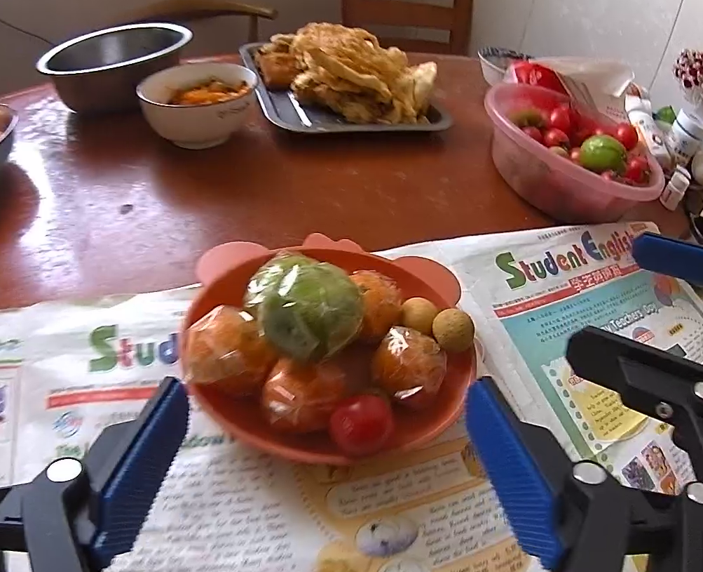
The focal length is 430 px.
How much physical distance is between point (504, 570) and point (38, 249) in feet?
1.208

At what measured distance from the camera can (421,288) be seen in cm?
26.2

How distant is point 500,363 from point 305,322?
0.472ft

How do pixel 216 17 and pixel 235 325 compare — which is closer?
pixel 235 325

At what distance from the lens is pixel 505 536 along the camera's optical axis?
185 millimetres

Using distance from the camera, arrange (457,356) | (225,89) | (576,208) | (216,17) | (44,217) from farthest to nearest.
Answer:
1. (216,17)
2. (225,89)
3. (576,208)
4. (44,217)
5. (457,356)

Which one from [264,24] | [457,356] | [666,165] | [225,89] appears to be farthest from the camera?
[264,24]

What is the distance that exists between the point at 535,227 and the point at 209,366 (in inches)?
12.13

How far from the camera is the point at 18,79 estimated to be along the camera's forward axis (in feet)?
2.664

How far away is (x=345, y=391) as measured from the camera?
0.668ft

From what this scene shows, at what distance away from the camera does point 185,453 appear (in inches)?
7.54

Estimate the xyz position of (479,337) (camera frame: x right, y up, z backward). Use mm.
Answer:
(82, -33, -269)

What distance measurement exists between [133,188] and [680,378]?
37.6 centimetres

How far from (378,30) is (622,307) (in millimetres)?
1068

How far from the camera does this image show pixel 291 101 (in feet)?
1.521

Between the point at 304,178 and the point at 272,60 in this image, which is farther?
the point at 272,60

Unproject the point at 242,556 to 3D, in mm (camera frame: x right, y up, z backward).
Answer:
(-47, -122, -163)

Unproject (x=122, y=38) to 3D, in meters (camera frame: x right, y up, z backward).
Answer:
(-0.293, 0.321, -0.436)

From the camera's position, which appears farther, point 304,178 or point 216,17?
point 216,17

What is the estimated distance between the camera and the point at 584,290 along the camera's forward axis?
1.037ft

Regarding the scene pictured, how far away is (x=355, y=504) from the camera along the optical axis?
19.0 centimetres

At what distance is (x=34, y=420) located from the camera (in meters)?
0.181

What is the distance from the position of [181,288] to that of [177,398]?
168 millimetres
